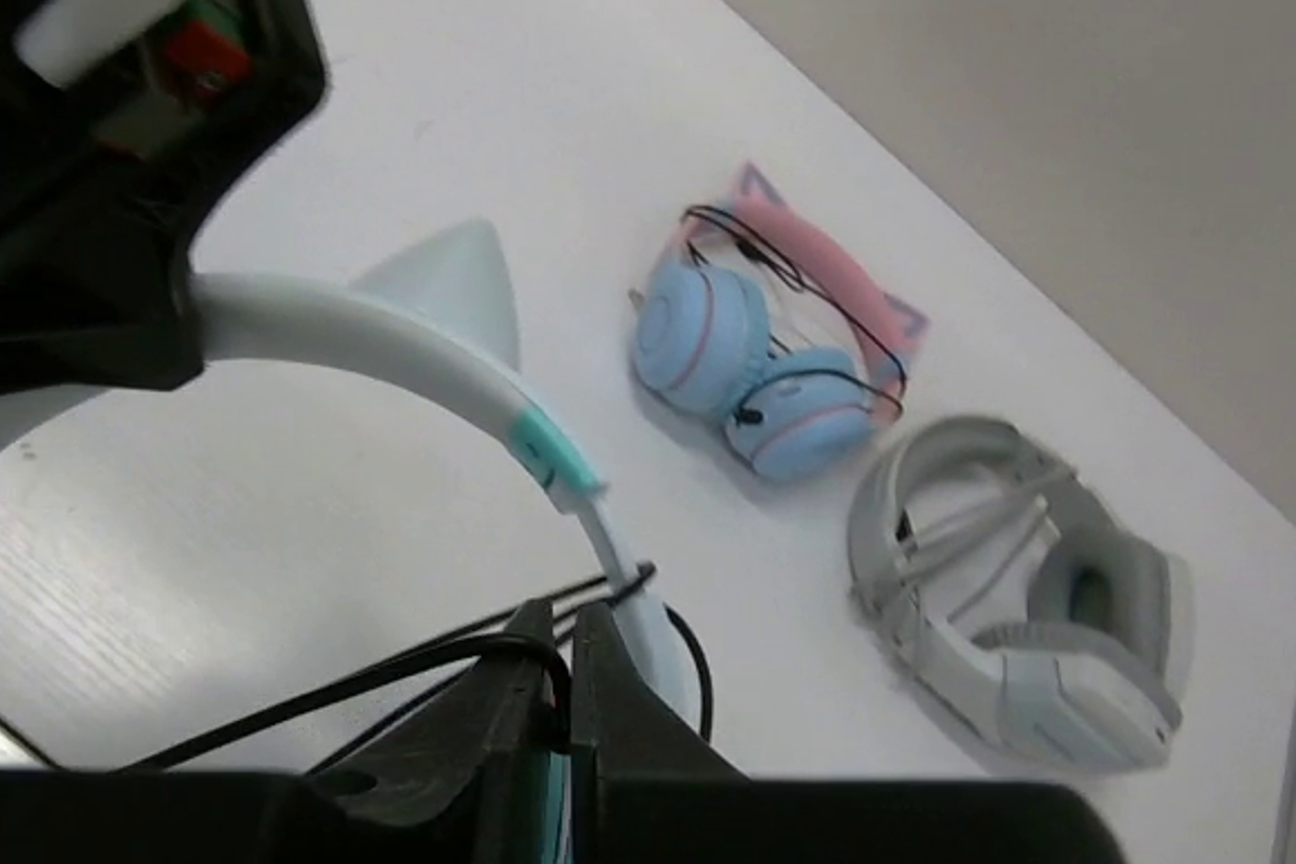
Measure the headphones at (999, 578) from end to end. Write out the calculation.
Physical size ≈ 21.2 cm
Edge pixels: (873, 470), (1176, 730)
Size in pixels = √((1176 - 873)² + (730 - 470)²) = 399 px
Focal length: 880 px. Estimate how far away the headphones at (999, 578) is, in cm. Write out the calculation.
Depth = focal length · physical size / size in pixels = 880 · 21.2 / 399 = 46.8 cm
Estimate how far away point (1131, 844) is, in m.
0.532
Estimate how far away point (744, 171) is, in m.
0.590
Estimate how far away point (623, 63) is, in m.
0.623
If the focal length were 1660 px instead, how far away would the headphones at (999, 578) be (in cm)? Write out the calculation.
Depth = focal length · physical size / size in pixels = 1660 · 21.2 / 399 = 88.2 cm
